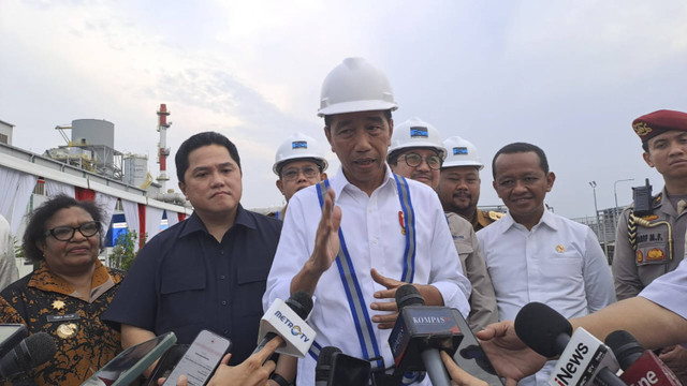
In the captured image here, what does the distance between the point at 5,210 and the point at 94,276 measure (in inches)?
340

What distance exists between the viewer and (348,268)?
239 cm

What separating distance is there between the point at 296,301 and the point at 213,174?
1784 millimetres

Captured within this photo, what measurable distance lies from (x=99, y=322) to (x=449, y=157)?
399 cm

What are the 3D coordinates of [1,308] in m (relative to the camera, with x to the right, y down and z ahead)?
(-2.46, 0.83, 3.29)

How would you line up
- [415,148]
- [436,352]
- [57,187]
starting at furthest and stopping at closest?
[57,187]
[415,148]
[436,352]

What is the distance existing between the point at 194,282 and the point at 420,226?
152 centimetres

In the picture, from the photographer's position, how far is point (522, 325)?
161 cm

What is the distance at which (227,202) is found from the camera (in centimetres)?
317

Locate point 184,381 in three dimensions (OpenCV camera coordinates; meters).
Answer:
(-0.54, 0.63, 1.54)

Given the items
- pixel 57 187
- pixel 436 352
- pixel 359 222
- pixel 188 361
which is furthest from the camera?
pixel 57 187

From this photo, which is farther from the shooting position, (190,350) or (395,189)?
(395,189)

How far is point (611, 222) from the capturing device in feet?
92.6

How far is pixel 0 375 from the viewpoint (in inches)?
63.4

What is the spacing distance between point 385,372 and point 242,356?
1.17 m

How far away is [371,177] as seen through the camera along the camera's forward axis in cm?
260

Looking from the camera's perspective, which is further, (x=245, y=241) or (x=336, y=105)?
(x=245, y=241)

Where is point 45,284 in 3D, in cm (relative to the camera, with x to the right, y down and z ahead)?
(-226, 70, 347)

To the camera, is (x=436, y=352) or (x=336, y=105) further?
(x=336, y=105)

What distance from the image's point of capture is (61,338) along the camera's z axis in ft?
10.6

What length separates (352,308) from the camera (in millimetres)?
2314

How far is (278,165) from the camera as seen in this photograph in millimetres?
6547

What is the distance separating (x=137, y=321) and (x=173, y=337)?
1.44 m
